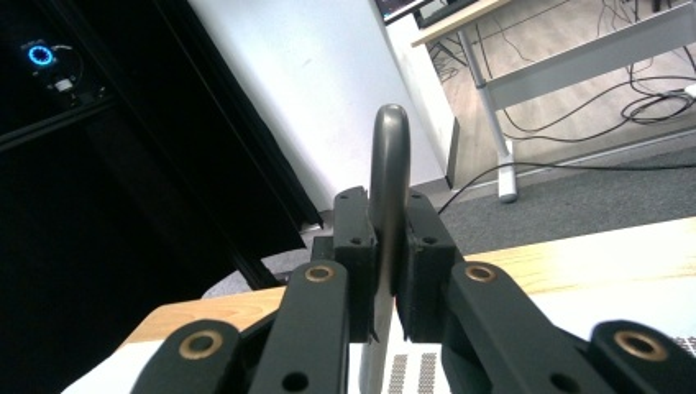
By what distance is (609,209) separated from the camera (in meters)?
1.16

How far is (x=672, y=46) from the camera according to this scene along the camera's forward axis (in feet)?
4.31

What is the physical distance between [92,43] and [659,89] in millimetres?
2317

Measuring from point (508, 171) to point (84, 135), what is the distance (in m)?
1.68

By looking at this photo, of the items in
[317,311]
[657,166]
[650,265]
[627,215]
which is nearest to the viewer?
[317,311]

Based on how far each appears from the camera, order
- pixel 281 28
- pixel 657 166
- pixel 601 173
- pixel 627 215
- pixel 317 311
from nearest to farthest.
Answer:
pixel 317 311 → pixel 627 215 → pixel 657 166 → pixel 601 173 → pixel 281 28

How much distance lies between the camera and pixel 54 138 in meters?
1.18

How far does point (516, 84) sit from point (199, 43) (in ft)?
4.70

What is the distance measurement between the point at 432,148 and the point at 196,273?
3.948 feet

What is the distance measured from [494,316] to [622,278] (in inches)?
10.64

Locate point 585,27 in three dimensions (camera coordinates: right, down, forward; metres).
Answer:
(1.408, -1.005, 2.082)

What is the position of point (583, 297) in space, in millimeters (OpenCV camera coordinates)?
(163, 69, 242)

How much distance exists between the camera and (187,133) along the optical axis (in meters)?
1.37

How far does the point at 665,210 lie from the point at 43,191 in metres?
1.92

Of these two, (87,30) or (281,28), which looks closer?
(87,30)

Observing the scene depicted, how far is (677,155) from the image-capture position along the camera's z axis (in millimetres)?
1220

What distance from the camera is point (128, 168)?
136.1 cm

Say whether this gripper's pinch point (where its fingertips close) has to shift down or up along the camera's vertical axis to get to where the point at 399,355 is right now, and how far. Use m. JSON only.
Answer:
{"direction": "down", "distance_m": 0.113}

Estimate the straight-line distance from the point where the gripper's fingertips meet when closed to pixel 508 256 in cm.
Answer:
26.7

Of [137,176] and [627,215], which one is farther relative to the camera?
[137,176]

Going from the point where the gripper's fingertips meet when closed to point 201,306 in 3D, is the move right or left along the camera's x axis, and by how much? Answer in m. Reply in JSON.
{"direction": "left", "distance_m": 0.233}

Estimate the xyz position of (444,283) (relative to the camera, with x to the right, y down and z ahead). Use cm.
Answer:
(2.2, 1.9, 7.9)

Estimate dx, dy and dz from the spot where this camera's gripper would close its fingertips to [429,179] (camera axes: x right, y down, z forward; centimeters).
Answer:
(40.5, -9.7, 167.0)

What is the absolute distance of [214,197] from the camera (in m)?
1.50

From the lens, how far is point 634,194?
116.1cm

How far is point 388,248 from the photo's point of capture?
8.7cm

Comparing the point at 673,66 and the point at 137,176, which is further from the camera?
the point at 673,66
